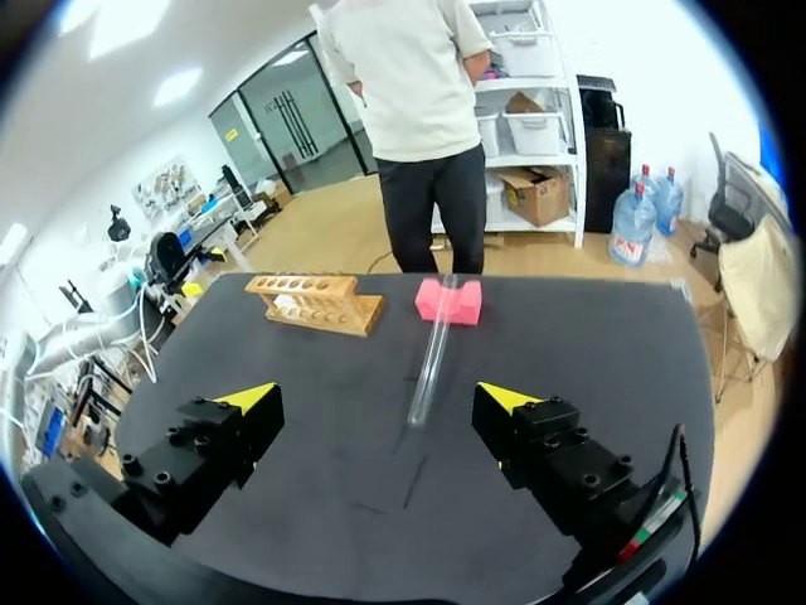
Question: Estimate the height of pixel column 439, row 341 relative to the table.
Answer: Relative to the table, the height of pixel column 439, row 341 is 0.000 metres.

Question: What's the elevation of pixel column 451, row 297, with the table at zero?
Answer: Pixel column 451, row 297 is 0.024 metres above the table.

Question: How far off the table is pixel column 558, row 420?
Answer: Measured up from the table, pixel column 558, row 420 is at 0.197 metres.

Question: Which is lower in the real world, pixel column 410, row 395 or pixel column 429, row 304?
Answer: Of pixel column 410, row 395 and pixel column 429, row 304, pixel column 410, row 395 is lower.

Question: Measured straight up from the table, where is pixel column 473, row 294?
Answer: Relative to the table, the height of pixel column 473, row 294 is 0.038 metres.

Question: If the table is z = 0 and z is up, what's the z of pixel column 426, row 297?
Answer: Measured up from the table, pixel column 426, row 297 is at 0.036 metres.

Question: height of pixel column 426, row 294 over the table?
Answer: Pixel column 426, row 294 is 0.036 metres above the table.

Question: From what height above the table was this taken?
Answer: The lens's height over the table is 0.281 metres.

